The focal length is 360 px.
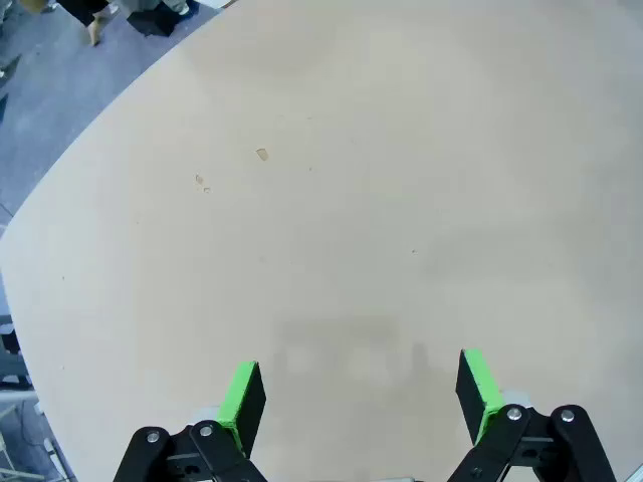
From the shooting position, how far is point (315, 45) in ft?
0.929

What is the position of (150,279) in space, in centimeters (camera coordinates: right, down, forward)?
(-14.2, 2.9, 28.1)

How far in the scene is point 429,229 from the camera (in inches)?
9.39

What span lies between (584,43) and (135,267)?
0.454 meters

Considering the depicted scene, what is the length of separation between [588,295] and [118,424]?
0.401 metres

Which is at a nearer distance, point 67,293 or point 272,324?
point 272,324

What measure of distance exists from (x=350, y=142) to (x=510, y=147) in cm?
12.0

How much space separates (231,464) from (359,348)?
0.533ft

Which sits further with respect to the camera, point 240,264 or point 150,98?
point 150,98

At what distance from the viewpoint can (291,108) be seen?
0.277 meters

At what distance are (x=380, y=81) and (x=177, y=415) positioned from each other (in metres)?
0.313

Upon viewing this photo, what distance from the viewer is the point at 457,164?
241 mm

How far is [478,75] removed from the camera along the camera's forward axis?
0.247 metres

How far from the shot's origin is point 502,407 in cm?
9.3

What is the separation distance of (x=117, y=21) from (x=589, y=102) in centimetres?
231.7

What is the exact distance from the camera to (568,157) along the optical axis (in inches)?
8.74

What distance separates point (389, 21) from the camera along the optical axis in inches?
10.73

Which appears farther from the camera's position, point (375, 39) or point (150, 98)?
point (150, 98)

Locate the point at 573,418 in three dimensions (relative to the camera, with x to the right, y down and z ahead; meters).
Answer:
(0.075, 0.051, 0.080)

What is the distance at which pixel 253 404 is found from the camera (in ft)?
0.406

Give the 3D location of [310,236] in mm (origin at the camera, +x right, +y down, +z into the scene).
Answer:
(-7, -6, 256)

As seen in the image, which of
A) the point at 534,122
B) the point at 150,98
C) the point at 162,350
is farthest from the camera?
the point at 150,98

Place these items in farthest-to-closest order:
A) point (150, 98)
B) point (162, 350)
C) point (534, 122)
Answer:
point (150, 98) > point (162, 350) > point (534, 122)
